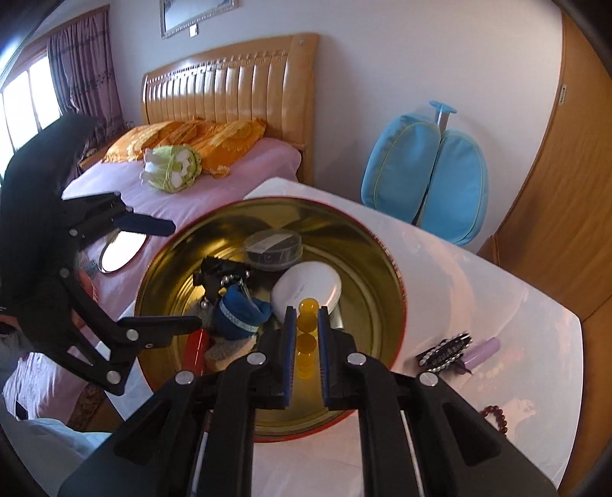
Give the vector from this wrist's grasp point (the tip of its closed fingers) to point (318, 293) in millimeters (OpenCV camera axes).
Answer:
(9, 5, 120)

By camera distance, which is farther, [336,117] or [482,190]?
[336,117]

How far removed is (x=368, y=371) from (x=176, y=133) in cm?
151.7

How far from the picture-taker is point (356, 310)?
0.912 feet

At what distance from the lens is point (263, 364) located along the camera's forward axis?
70 mm

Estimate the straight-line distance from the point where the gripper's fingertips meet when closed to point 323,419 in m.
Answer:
0.135

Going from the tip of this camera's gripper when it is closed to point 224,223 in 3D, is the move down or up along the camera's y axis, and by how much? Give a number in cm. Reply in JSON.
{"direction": "up", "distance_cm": 7.7}

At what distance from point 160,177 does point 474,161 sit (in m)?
1.156

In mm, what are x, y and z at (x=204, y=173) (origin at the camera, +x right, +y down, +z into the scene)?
(-460, -360, 920)

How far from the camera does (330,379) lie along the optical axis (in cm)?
6.6

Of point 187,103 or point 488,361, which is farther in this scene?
point 187,103

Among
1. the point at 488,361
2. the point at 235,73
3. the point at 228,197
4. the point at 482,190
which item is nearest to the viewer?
the point at 488,361

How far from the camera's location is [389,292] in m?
0.234

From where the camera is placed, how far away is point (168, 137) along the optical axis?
108.7 cm

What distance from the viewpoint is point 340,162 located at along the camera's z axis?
46.81 inches

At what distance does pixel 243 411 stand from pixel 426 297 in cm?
30.2

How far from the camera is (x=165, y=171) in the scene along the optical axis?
780mm

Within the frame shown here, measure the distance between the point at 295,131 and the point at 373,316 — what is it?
1.027 m

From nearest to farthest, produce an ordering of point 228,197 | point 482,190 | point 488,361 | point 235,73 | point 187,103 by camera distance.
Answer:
1. point 488,361
2. point 482,190
3. point 228,197
4. point 235,73
5. point 187,103

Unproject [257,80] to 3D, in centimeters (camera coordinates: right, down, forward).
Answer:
(-26.0, -89.2, 93.2)

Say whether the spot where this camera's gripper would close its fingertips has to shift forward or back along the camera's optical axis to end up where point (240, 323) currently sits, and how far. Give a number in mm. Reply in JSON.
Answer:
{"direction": "forward", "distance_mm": 88}

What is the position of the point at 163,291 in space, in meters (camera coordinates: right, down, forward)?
(-0.174, 0.044, 0.238)

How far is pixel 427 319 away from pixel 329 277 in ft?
0.473

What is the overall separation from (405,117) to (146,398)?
85.9 centimetres

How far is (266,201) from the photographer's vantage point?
0.290 m

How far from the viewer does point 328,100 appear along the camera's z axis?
956 millimetres

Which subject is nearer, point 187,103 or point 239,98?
point 239,98
